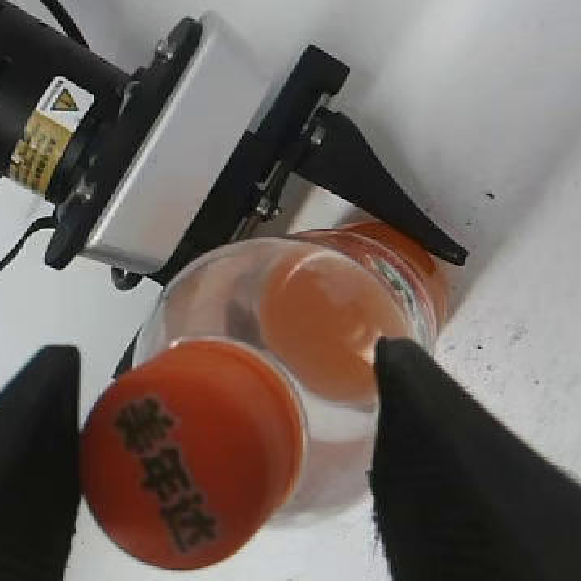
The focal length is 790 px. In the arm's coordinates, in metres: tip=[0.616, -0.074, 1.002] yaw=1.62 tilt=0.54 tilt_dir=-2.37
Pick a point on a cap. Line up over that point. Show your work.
Cap: at (189, 452)
Where the gripper would land: (229, 406)
Gap right in the image ≈ 0.001 m
Gap up in the image ≈ -0.002 m
Image right, in the arm's axes = (cos(yaw), sin(yaw)) = (cos(1.62), sin(1.62)) = (-0.049, 0.999)
Image up, in the arm's axes = (-sin(yaw), cos(yaw)) = (-0.999, -0.049)
Move = gap right × image right + gap up × image up = 0.001 × (-0.049, 0.999) + (-0.002) × (-0.999, -0.049) = (0.002, 0.001) m
Goal = tip + move = (0.616, -0.074) + (0.002, 0.001) = (0.618, -0.073) m
Length of the move = √(0.002² + 0.001²) = 0.002 m
Lined up to begin with (within 0.02 m)? 0.002 < 0.02, so yes
